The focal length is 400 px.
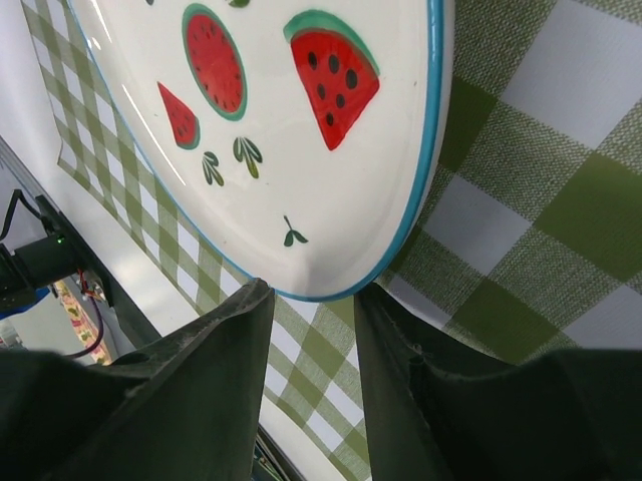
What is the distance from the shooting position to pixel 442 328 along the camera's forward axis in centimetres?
14.4

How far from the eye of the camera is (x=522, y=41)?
8.9cm

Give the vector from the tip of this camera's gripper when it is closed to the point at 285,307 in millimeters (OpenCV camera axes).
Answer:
(-16, 20, 69)

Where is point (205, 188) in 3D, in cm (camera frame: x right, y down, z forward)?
(-5.9, -2.5, 20.4)

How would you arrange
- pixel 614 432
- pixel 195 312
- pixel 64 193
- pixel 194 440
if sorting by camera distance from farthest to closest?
1. pixel 64 193
2. pixel 195 312
3. pixel 194 440
4. pixel 614 432

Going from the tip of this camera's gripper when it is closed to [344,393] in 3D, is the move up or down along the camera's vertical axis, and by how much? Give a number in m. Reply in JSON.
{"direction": "down", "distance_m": 0.066}

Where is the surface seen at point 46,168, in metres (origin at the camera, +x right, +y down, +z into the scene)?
(-0.339, -0.086, 0.486)

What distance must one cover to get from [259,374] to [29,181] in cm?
66.0

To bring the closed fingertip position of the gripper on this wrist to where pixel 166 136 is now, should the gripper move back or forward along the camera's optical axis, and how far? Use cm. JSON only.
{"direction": "forward", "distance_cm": 5.9}

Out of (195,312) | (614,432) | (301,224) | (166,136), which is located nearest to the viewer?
(614,432)

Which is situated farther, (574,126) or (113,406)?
(574,126)

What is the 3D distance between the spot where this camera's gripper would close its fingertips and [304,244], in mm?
19

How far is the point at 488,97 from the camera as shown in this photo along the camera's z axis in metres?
0.100

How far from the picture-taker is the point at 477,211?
0.115 m

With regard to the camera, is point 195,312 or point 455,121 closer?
point 455,121

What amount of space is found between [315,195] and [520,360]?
87 millimetres

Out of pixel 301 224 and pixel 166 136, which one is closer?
pixel 301 224

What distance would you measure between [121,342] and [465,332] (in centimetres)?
63.5

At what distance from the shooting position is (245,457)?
99 mm

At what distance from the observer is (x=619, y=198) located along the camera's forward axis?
0.089 metres

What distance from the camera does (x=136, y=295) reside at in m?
0.441

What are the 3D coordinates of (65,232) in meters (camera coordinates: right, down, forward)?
(-0.348, -0.006, 0.538)

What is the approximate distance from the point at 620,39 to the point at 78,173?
1.412ft

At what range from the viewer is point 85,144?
34.0 cm

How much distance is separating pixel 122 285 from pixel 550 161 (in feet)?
1.570

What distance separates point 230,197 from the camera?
19.0 centimetres

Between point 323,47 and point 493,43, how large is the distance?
4.3 centimetres
